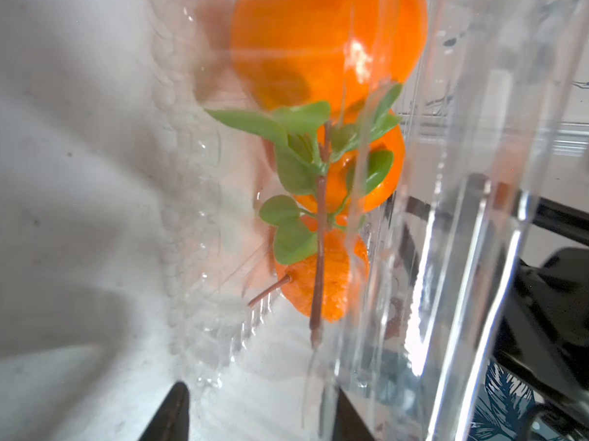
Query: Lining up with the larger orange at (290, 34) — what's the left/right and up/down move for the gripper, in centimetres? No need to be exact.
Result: It needs 1 centimetre right and 9 centimetres up.
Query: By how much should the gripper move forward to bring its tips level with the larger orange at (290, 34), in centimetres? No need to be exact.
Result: 3 centimetres in the pointing direction.
